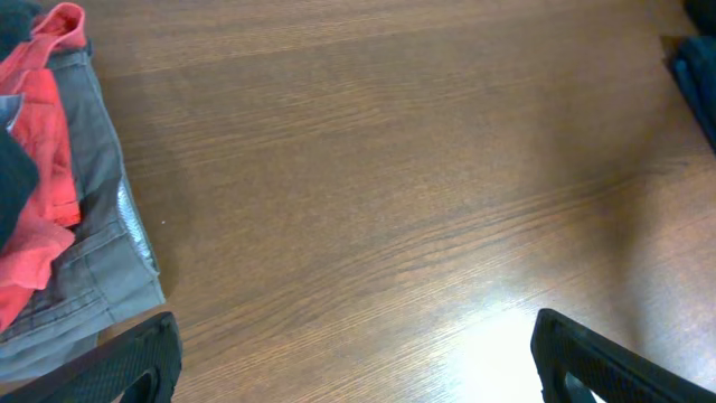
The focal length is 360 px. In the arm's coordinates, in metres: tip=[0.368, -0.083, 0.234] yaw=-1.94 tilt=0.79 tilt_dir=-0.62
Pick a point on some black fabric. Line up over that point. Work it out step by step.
Black fabric: at (18, 169)
Where the gripper would land: (290, 318)
Offset right in the picture ≈ -0.183 m
Offset up in the picture ≈ 0.089 m
Picture right, in the arm's axes = (cos(yaw), sin(yaw)) = (cos(-1.94), sin(-1.94)) = (-0.361, -0.933)
Picture up, in the arm's axes = (-sin(yaw), cos(yaw)) = (0.933, -0.361)
Move = offset right · picture right + offset up · picture up = -0.183 · (-0.361, -0.933) + 0.089 · (0.933, -0.361) = (0.149, 0.139) m
Goal = tip + move = (0.368, -0.083) + (0.149, 0.139) = (0.517, 0.056) m
Distance to move = √(0.149² + 0.139²) = 0.204 m
Lined up before the move (within 0.02 m)? 0.204 ≥ 0.02, so no
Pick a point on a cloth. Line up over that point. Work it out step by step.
Cloth: at (103, 289)
Where the gripper would land: (290, 318)
Offset right in the picture ≈ -0.134 m
Offset up in the picture ≈ 0.018 m
Picture right, in the arm's axes = (cos(yaw), sin(yaw)) = (cos(-1.94), sin(-1.94)) = (-0.361, -0.933)
Picture up, in the arm's axes = (-sin(yaw), cos(yaw)) = (0.933, -0.361)
Move = offset right · picture right + offset up · picture up = -0.134 · (-0.361, -0.933) + 0.018 · (0.933, -0.361) = (0.065, 0.119) m
Goal = tip + move = (0.368, -0.083) + (0.065, 0.119) = (0.433, 0.036) m
Distance to move = √(0.065² + 0.119²) = 0.136 m
Lined up before the move (within 0.02 m)? 0.136 ≥ 0.02, so no
